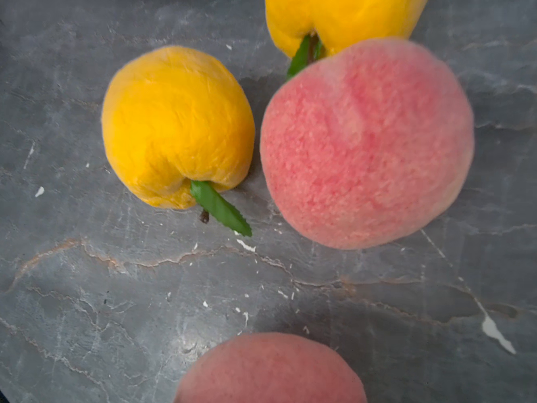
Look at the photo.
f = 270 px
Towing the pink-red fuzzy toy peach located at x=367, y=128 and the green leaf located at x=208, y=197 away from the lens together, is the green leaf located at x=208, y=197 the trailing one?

No

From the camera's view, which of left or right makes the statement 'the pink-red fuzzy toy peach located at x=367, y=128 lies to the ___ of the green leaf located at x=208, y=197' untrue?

Left

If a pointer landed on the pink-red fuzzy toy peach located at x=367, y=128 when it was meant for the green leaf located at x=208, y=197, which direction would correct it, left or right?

Left

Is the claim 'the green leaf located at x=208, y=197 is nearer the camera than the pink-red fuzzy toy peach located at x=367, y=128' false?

Yes

